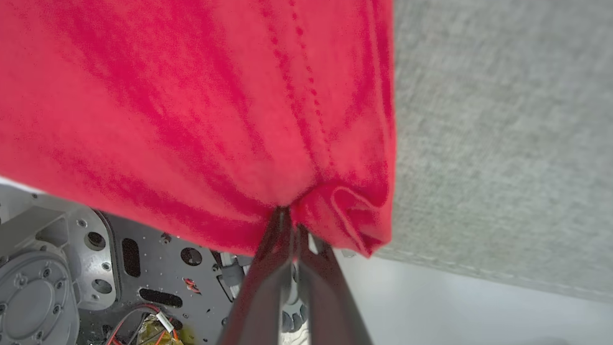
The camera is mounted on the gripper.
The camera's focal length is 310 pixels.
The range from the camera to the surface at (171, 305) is 0.315 meters.
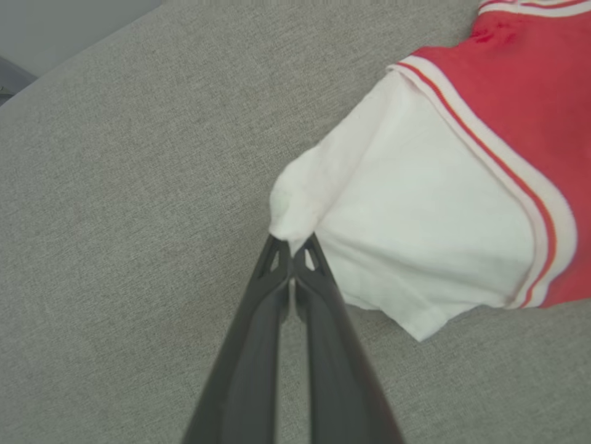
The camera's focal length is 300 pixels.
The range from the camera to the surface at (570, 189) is 0.145 meters.
